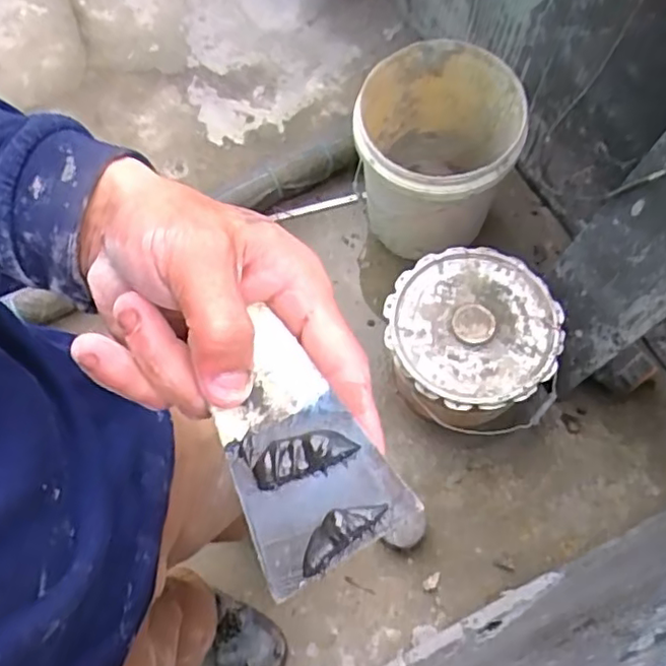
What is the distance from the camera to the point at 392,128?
131.6 centimetres

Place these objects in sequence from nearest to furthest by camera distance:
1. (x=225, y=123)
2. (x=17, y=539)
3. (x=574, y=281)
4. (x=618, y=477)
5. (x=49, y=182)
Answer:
(x=49, y=182) < (x=17, y=539) < (x=574, y=281) < (x=618, y=477) < (x=225, y=123)

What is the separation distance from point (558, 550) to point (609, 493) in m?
0.14

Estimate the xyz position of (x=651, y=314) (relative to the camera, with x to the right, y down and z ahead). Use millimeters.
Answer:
(474, -28, 960)

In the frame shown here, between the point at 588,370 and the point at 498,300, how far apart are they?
19.8cm

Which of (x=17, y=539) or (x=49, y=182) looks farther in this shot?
(x=17, y=539)

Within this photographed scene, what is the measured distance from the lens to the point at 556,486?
4.032 feet

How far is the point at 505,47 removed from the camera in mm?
1235

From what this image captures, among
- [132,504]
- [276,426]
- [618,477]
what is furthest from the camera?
[618,477]

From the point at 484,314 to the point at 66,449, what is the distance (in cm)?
85.5

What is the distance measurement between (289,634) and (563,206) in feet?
3.29

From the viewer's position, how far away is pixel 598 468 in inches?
48.08

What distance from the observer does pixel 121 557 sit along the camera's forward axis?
0.43 meters

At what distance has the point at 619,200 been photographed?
3.072ft

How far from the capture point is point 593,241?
1.03 meters

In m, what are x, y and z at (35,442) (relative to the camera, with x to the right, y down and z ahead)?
(-0.168, 0.062, 0.363)

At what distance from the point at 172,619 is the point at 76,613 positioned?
0.42 metres

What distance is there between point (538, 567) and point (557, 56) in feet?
2.97

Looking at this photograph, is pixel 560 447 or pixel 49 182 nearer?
pixel 49 182

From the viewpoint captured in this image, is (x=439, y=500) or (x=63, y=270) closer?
(x=63, y=270)

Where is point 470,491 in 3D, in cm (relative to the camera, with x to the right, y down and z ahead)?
(26.4, 30.5, 123.7)

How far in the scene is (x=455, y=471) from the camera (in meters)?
1.25

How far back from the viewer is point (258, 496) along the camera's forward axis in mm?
220
